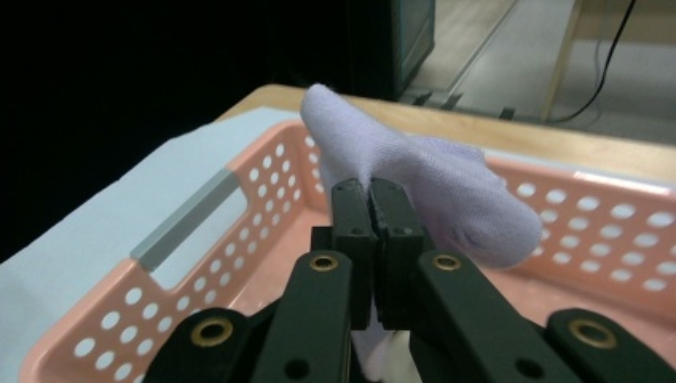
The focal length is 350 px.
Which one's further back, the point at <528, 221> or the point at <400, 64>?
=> point at <400, 64>
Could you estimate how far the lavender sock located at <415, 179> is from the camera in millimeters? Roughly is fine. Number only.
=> 120
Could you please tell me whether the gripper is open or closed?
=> Closed, gripping fabric
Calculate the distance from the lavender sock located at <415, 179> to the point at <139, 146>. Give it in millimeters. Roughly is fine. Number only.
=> 1112
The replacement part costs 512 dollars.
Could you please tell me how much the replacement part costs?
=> 512 dollars
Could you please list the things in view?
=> Lavender sock, pink basket, black gripper, table, cable
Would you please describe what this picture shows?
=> A black gripper is holding a lavender sock over a pink plastic basket with round holes, which sits on a table with a pale blue covering.
